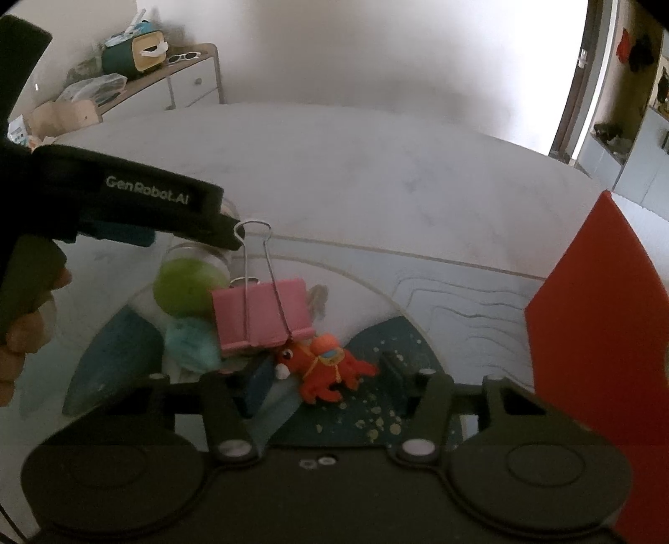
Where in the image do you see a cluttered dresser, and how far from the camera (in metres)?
(167, 80), 0.644 metres

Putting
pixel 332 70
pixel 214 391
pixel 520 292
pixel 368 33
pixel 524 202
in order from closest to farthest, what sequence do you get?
pixel 214 391 → pixel 520 292 → pixel 524 202 → pixel 368 33 → pixel 332 70

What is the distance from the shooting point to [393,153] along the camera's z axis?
316 mm

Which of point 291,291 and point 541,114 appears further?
point 541,114

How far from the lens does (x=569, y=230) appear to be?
250mm

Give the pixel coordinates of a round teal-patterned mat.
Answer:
[376,410]

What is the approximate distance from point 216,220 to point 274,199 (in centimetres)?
12.4

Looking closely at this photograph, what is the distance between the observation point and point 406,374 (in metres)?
0.103

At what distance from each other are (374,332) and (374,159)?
0.671 ft

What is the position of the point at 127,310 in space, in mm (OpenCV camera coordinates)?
(-139, 17, 184)

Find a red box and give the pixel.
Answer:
[598, 335]

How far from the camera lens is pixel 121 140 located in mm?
377

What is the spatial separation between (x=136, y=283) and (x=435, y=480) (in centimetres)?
22.5

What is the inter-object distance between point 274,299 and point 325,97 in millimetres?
1013

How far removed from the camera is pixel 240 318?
149 mm

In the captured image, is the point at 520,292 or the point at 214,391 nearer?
the point at 214,391

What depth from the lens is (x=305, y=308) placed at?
163 millimetres

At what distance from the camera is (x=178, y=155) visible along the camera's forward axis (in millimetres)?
322

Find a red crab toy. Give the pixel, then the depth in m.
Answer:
(326, 368), 0.150 m

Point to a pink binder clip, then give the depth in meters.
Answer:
(264,314), 0.154 meters

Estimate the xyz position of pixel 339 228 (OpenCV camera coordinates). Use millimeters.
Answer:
(9, -43, 236)

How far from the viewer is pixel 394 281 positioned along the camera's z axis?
203 mm
